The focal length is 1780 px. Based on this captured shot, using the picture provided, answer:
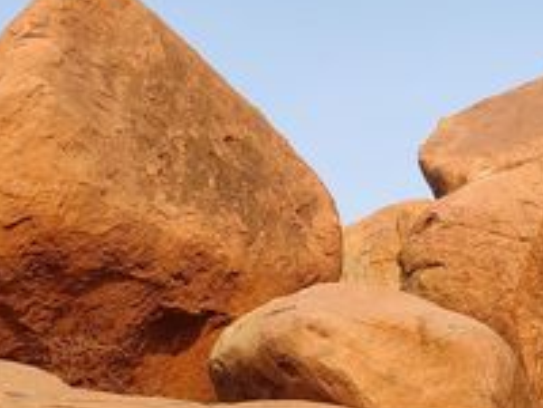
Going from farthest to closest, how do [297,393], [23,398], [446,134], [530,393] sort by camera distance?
[446,134], [530,393], [297,393], [23,398]

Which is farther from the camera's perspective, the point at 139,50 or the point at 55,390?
the point at 139,50

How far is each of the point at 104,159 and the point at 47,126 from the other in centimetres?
34

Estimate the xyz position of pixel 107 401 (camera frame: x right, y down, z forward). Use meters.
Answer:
(-0.58, 0.70, 6.42)

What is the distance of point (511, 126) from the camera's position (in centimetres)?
1522

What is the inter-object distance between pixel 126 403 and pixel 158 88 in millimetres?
3758

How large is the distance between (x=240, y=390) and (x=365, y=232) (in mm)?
7867

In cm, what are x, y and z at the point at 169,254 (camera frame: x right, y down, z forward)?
(-52, 26, 930)

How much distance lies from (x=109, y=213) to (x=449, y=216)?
291 cm

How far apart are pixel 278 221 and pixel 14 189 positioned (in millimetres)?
1696

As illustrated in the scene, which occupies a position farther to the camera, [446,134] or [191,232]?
[446,134]

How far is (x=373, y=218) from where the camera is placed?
17.0 metres

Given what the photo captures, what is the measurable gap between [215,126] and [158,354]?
1.37m

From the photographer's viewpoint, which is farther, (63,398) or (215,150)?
(215,150)

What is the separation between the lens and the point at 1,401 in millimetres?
6103

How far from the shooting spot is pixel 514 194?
11226 mm

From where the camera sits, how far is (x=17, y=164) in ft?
29.3

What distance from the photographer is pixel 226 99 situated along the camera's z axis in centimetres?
1036

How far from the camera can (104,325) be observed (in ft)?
30.5

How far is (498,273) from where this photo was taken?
1078 centimetres

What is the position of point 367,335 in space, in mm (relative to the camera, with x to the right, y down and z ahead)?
(445, 610, 8237)

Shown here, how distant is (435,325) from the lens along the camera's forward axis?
8418 millimetres

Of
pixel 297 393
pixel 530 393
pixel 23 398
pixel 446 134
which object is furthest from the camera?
pixel 446 134
